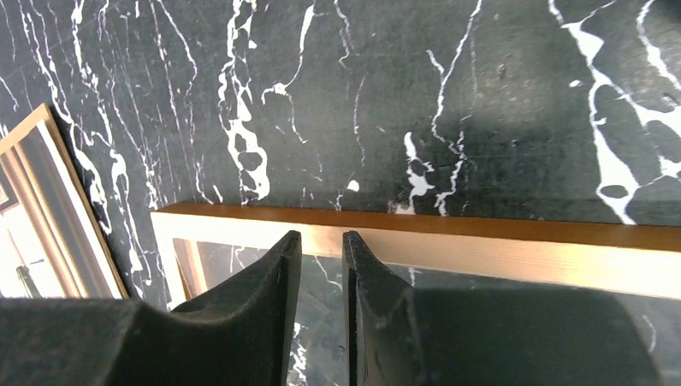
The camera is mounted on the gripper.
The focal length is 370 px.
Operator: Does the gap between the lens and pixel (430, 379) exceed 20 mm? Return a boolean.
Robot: true
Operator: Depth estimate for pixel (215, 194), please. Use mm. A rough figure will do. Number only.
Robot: 218
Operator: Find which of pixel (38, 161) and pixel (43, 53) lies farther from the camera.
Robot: pixel (38, 161)
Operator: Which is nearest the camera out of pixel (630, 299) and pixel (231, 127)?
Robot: pixel (630, 299)
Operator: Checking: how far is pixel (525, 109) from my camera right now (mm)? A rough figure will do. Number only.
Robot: 127
